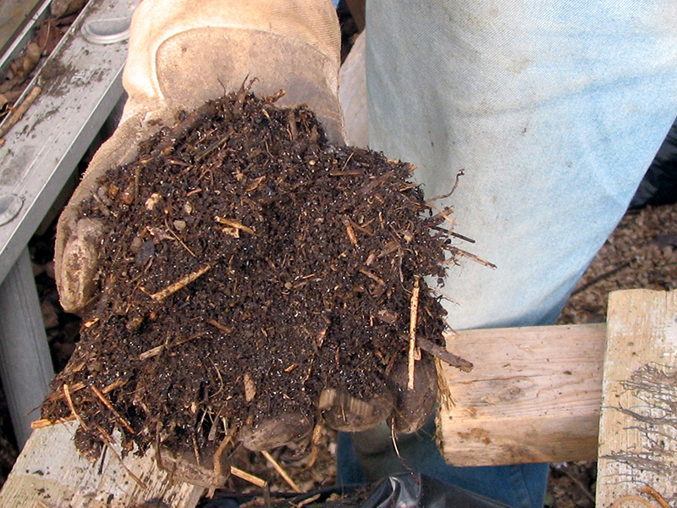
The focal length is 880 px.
<question>the depth at the weathered wood plank near (524, 395)?</question>
<answer>It's 501 mm away.</answer>
<question>What's the straight distance from the weathered wood plank near (524, 395) over to the dark brown soil near (246, 279)?</question>
<answer>Roughly 174 mm.</answer>
<question>i need the depth for point (30, 196)</question>
<answer>It's about 654 mm away.</answer>
